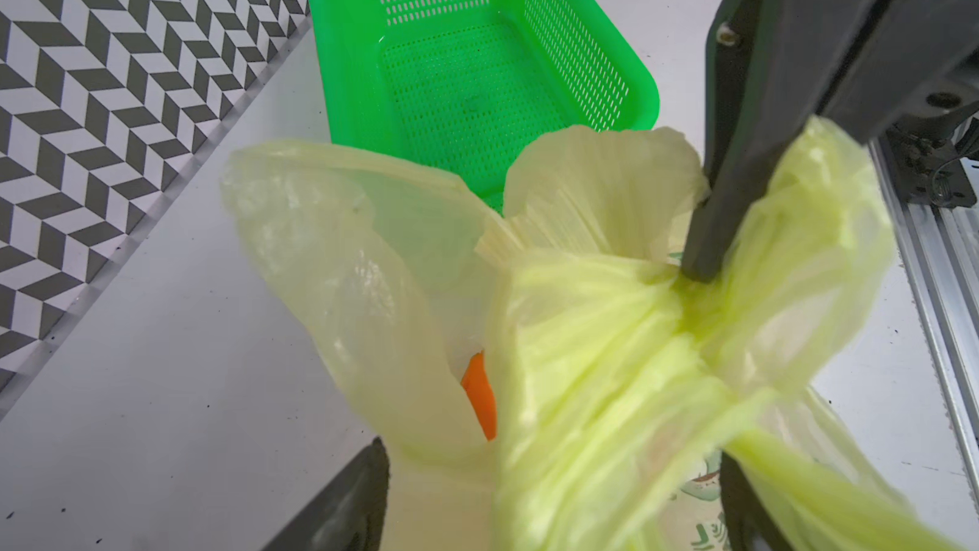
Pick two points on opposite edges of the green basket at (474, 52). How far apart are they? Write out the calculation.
True span: about 25.8 cm
Edges: (324, 91), (626, 42)
Span in the image = sqrt((626 - 324)^2 + (91 - 42)^2) = 306 px
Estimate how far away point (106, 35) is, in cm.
34.6
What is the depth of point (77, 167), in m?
0.342
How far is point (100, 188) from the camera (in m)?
0.361
